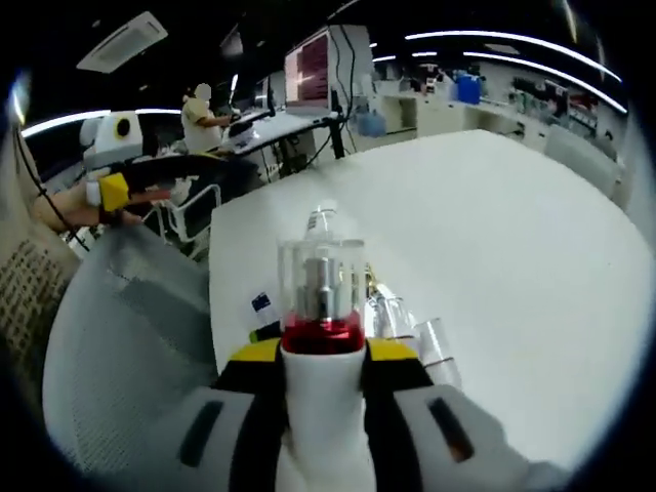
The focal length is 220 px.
Input: The bottle seen at column 322, row 282 — depth?
Output: Around 8.6 cm.
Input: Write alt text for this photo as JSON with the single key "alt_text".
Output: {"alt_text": "Fisheye view from a gripper holding an upright white object with a clear top above a white table, with a lab-like room in the background."}
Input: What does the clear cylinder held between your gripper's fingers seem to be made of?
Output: Clear plastic or glass
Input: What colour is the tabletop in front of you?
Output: White
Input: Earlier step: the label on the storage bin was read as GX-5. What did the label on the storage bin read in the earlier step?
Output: GX-5
